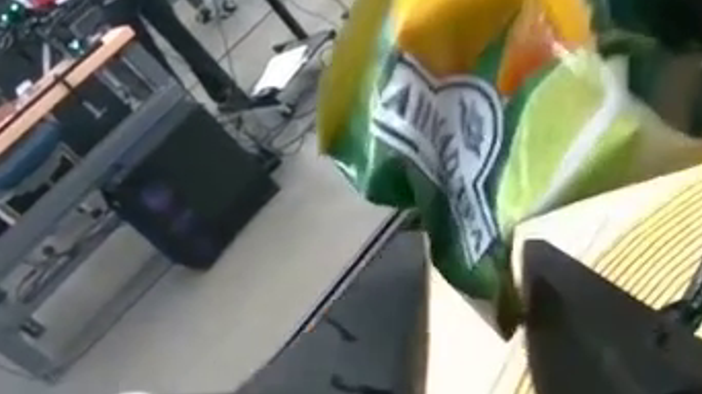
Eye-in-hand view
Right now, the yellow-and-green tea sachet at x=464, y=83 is 3 centimetres from the gripper tips.
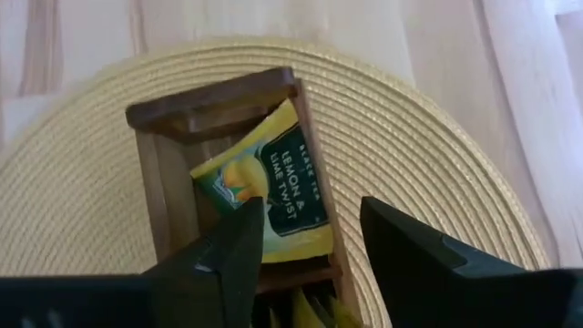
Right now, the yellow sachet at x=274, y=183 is 3 centimetres from the gripper tips.
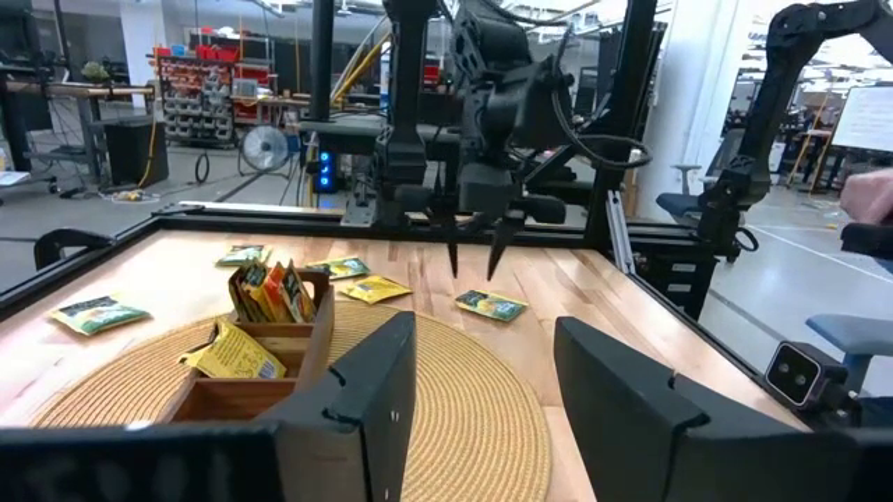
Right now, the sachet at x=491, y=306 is 43 centimetres from the gripper tips.
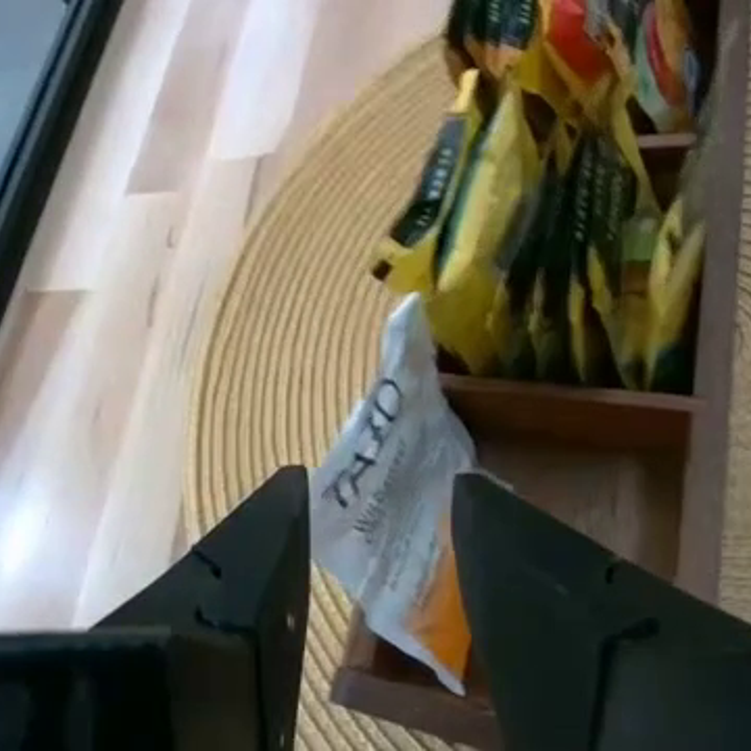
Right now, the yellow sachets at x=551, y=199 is 9 centimetres from the gripper tips.
